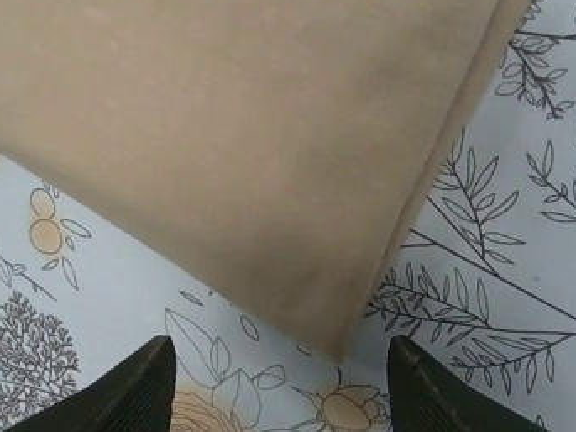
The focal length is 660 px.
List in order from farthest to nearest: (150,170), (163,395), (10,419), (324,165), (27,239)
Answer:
(10,419), (27,239), (150,170), (324,165), (163,395)

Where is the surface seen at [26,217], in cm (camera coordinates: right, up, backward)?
(-7.9, -0.1, -20.0)

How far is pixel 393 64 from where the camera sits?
5.73 inches

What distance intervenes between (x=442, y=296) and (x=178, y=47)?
3.47 inches

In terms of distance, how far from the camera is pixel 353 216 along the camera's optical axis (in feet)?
0.511

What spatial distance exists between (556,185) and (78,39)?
0.126 meters

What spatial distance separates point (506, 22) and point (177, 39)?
7.8 centimetres

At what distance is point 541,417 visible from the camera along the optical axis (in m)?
0.147

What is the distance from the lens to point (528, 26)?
13.4cm

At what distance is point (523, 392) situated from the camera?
14.7 cm

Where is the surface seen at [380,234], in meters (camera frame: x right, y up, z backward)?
(0.021, -0.004, -0.154)

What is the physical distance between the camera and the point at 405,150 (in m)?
0.148

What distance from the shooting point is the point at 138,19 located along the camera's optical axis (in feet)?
0.558

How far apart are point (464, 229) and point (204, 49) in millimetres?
76

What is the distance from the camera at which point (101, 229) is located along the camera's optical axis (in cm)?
18.9

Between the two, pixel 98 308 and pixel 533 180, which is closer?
pixel 533 180

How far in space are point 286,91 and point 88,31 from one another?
0.059 m

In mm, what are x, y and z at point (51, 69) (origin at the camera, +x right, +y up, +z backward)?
(-65, 40, -184)

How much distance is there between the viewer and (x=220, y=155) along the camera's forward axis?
0.550 feet

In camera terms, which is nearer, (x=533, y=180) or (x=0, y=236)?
(x=533, y=180)

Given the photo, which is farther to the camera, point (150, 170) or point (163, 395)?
point (150, 170)

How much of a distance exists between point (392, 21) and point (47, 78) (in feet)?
0.321

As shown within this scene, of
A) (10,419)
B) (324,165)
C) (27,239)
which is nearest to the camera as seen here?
(324,165)
